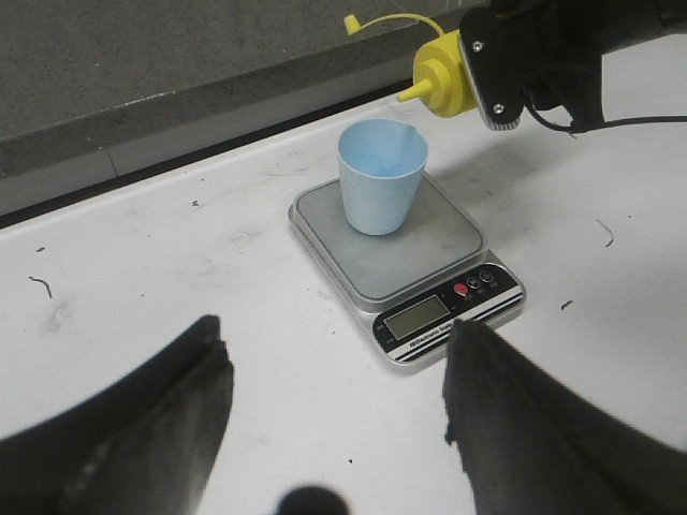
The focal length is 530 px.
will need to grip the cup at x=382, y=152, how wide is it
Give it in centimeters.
~6.4 centimeters
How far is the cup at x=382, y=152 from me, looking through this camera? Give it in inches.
~18.2 inches
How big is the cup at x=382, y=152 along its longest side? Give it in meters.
~0.099 meters
